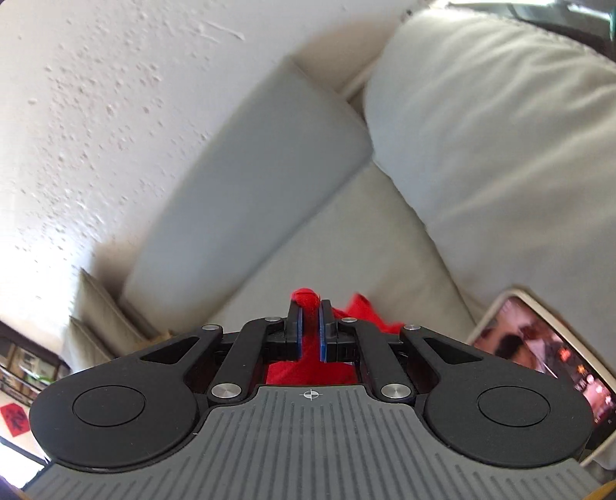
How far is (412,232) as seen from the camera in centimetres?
36.1

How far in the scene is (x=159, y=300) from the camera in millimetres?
758

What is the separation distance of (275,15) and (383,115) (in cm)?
34.6

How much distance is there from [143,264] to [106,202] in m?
0.22

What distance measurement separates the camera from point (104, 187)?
65.1cm

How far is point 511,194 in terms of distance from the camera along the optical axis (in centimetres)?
19.8

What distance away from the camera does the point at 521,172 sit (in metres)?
0.19

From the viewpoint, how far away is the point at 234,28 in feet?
1.55

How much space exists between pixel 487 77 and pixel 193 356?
338 millimetres

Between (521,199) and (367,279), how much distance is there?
22.2 cm

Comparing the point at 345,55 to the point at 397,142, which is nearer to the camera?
the point at 397,142

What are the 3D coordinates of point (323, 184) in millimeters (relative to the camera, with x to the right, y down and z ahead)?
(16, -113, 540)

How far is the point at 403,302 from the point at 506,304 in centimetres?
13.1

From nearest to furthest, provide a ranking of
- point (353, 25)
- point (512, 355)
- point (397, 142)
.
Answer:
point (512, 355)
point (397, 142)
point (353, 25)

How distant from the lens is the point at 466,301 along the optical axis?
254mm

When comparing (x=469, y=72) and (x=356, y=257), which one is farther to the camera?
(x=356, y=257)

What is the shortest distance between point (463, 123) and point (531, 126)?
0.278 ft

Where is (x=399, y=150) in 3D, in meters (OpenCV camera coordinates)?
(0.118, -0.131, 0.382)

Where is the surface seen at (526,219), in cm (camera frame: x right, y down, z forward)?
(16.6, -1.9, 18.2)

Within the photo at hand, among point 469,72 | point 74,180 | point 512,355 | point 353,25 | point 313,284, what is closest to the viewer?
point 512,355

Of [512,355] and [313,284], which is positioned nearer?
[512,355]

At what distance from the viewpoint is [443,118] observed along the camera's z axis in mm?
287

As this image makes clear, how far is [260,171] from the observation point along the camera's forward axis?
1.801 feet
